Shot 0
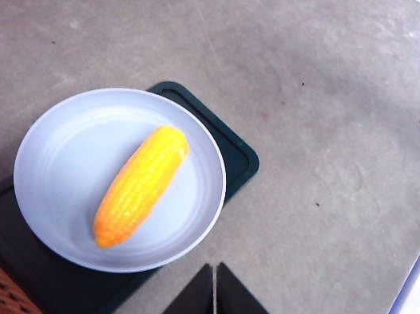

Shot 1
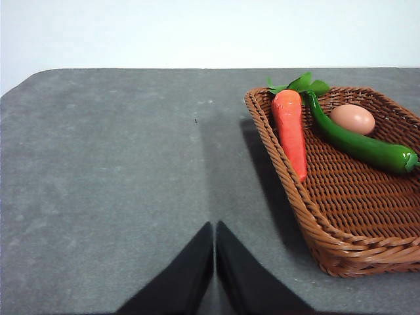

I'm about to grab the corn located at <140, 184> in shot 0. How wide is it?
46 mm
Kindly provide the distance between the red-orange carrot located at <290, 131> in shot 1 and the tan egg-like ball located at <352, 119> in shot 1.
105 mm
